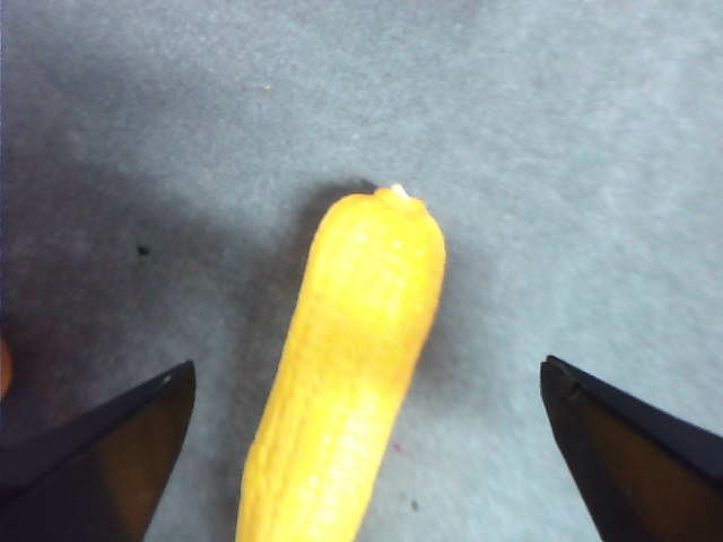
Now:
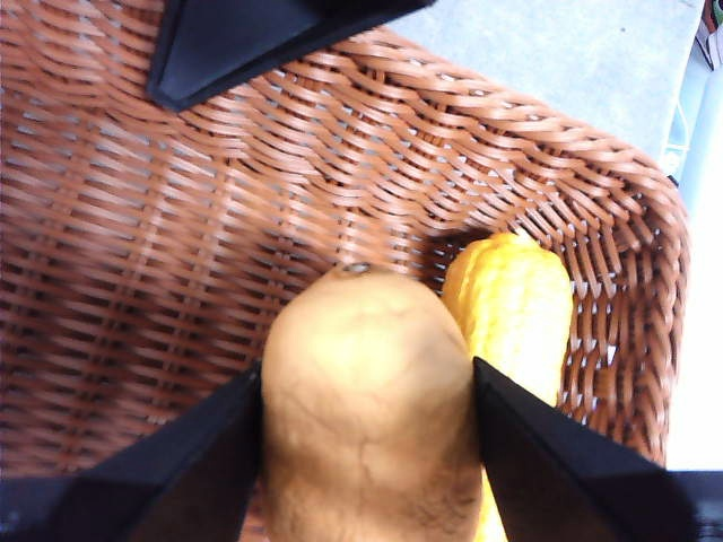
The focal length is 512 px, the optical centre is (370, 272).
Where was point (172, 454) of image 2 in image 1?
on the gripper
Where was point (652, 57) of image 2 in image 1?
out of view
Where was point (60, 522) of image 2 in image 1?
on the gripper
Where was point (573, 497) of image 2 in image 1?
on the gripper
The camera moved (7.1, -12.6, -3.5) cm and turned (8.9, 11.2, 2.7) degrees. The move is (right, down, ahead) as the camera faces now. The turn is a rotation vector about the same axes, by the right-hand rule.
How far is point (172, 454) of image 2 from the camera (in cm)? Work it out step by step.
Match in image 1: it moves with the camera, so can't triangulate
Estimated depth ≈ 8.5 cm
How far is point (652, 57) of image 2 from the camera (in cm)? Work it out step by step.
Match in image 1: out of view, so can't triangulate
Estimated depth ≈ 30.1 cm
